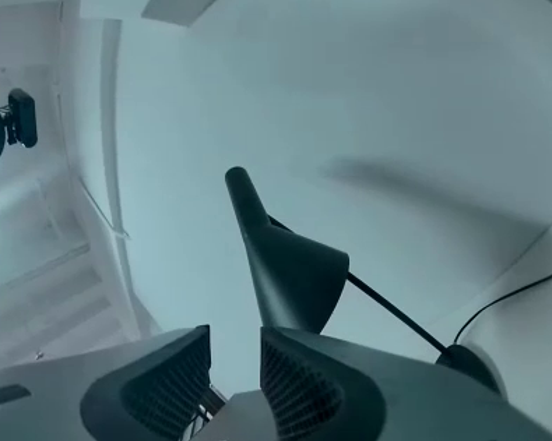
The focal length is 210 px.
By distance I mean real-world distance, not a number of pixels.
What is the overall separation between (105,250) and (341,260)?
2041 mm

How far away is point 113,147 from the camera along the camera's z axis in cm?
77.4

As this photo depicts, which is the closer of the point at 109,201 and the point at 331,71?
the point at 331,71

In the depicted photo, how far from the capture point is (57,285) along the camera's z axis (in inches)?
76.72

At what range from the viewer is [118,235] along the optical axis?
1085 millimetres

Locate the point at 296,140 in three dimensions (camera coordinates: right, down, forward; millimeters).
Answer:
(42, -151, 388)

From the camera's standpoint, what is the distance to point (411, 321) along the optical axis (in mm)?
264

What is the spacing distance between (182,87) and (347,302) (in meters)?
0.675

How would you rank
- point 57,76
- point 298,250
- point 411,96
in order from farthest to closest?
point 57,76 → point 411,96 → point 298,250

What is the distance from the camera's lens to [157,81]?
19.59 inches

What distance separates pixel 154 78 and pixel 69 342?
4.617m

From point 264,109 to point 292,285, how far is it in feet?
1.156

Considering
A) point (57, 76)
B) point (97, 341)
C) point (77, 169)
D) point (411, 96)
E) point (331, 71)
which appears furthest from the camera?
point (97, 341)

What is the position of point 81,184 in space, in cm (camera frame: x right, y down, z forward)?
(-148.8, -28.8, 119.8)

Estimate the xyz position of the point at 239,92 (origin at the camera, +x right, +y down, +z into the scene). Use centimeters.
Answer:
(-6.8, -27.0, 39.9)

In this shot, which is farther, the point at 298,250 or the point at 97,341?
the point at 97,341

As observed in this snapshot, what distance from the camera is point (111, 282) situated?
2008 mm

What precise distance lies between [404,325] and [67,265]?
135.59 inches

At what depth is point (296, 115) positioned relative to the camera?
0.368m

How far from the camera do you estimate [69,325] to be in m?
2.430

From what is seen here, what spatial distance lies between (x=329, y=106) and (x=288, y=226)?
0.256 meters

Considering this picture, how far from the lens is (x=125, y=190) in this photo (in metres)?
0.884

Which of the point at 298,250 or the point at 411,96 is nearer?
the point at 298,250
